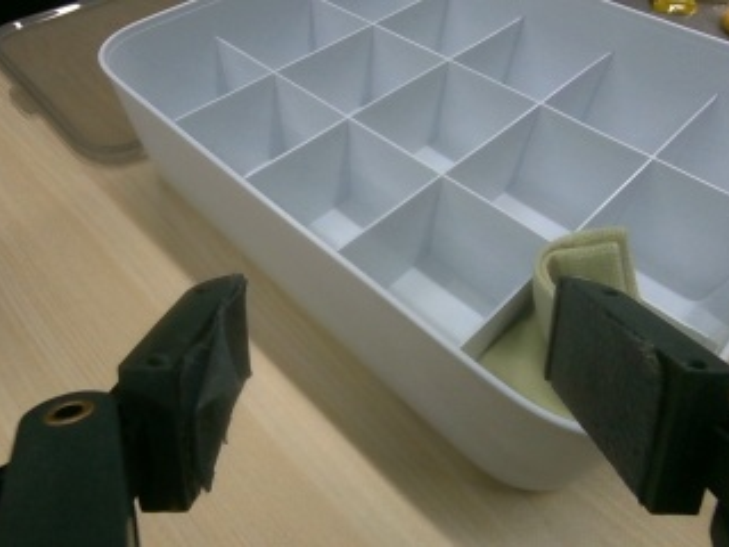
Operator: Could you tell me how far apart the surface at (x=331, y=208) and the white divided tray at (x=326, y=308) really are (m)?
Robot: The distance from the surface at (x=331, y=208) to the white divided tray at (x=326, y=308) is 0.092 metres.
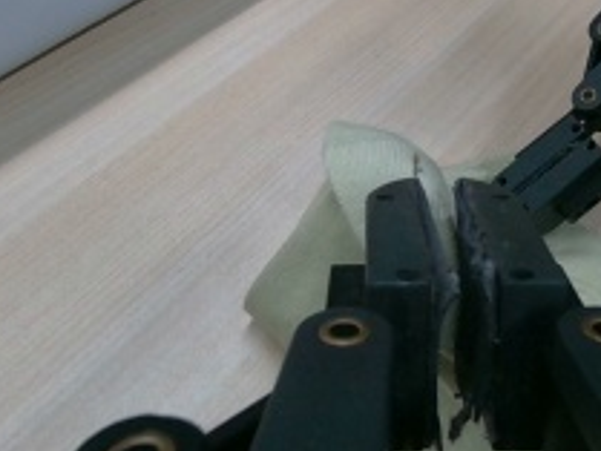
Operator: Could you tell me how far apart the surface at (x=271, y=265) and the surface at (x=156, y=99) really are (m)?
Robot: The distance from the surface at (x=271, y=265) to the surface at (x=156, y=99) is 0.087 metres.
